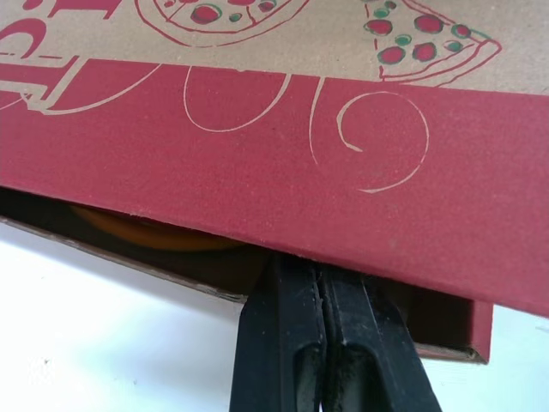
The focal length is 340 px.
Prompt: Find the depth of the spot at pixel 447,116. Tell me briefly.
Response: 0.077 m, roughly.

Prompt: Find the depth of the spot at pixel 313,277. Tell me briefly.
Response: 0.073 m, roughly.

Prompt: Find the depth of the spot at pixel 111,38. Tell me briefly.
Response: 0.119 m, roughly.

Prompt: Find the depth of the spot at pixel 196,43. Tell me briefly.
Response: 0.108 m, roughly.

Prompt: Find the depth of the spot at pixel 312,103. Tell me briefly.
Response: 0.086 m, roughly.

